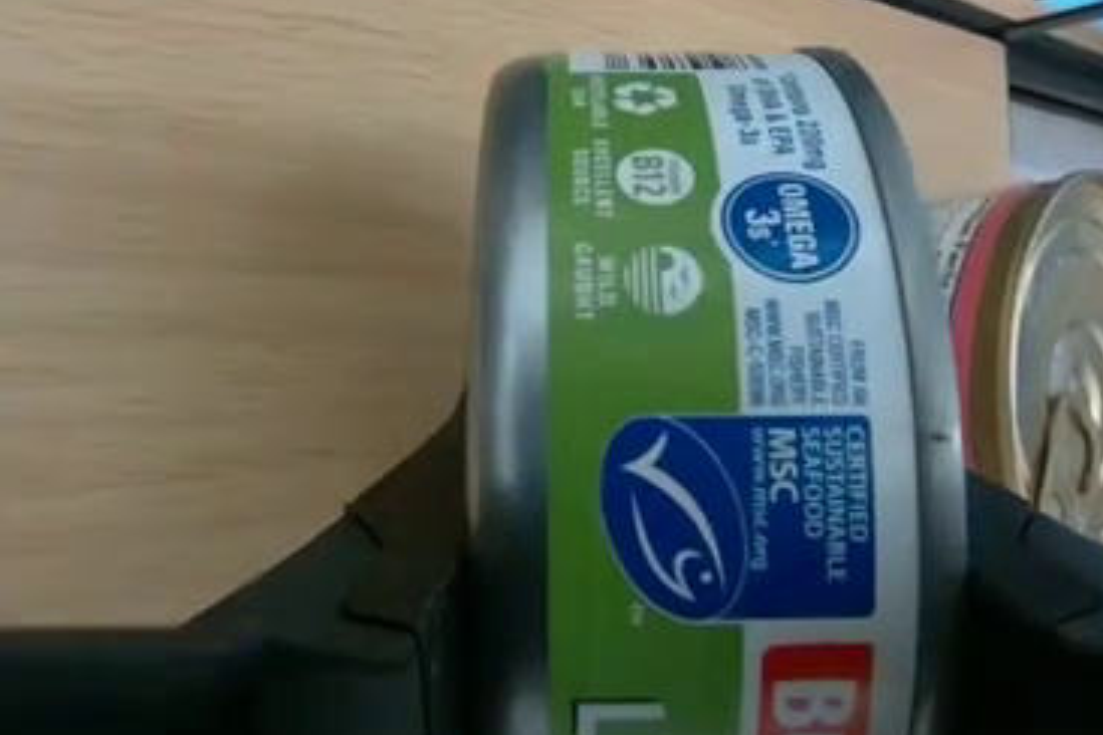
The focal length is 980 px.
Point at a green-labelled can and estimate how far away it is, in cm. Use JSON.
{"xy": [718, 411], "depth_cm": 6.5}
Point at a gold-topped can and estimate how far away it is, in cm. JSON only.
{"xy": [1080, 396], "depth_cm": 18.1}
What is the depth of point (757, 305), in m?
0.069
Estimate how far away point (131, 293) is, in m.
0.112
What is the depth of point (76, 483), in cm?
10.7
